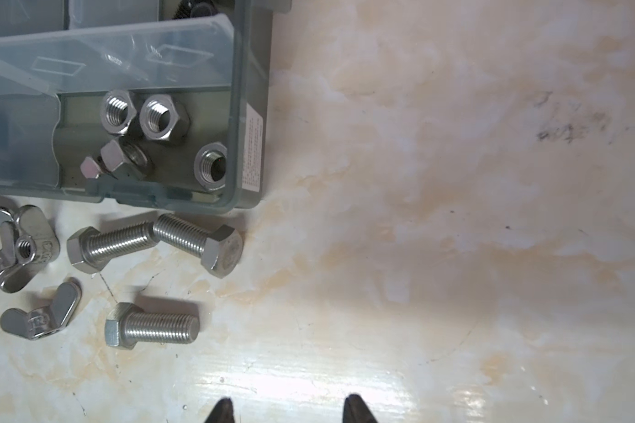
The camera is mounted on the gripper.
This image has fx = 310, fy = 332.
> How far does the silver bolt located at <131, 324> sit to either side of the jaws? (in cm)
9.6 cm left
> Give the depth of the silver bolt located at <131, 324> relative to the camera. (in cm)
roughly 18.1 cm
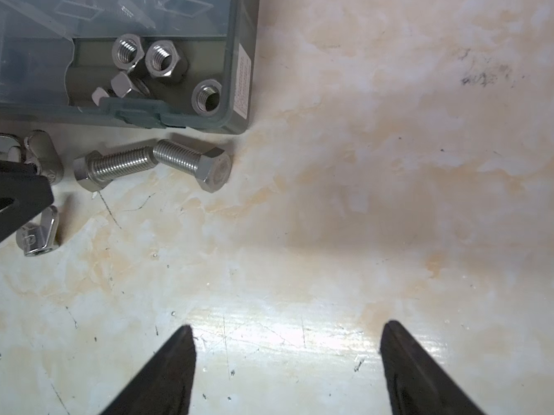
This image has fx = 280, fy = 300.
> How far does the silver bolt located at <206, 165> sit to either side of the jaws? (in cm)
5.3 cm left
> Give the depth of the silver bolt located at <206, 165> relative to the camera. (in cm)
roughly 16.9 cm
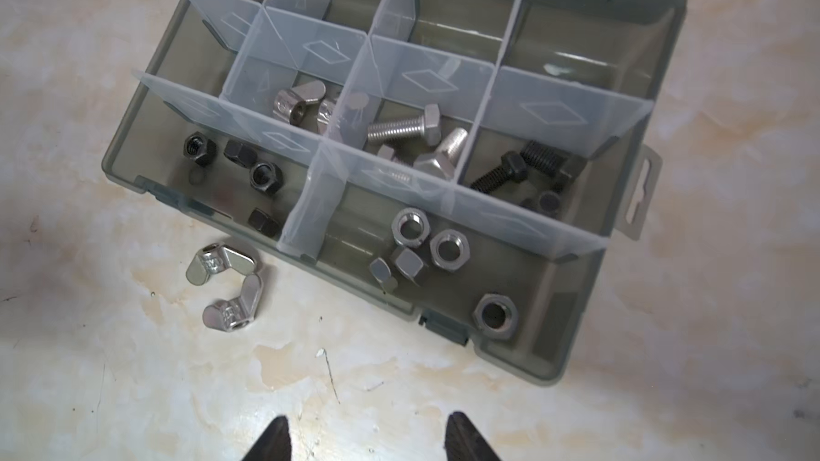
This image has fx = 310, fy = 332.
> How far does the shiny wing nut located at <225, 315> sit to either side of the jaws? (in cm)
10.0 cm left
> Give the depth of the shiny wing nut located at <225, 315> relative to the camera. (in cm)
roughly 20.8 cm
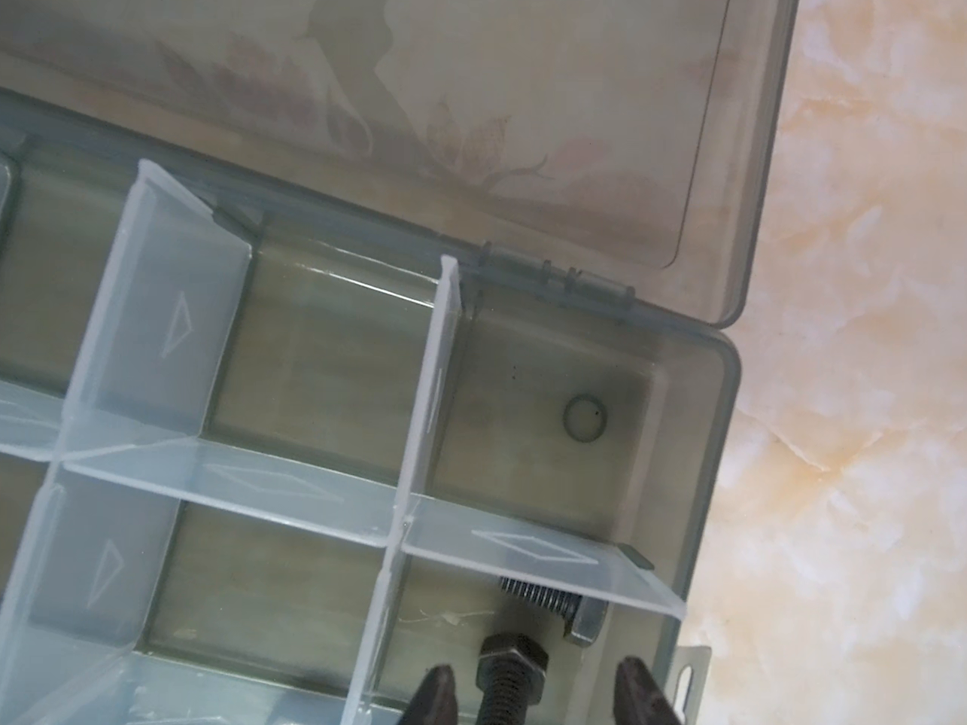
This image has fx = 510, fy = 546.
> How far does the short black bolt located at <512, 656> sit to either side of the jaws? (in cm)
1.0 cm left
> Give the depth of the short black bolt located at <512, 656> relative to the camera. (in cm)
roughly 16.5 cm
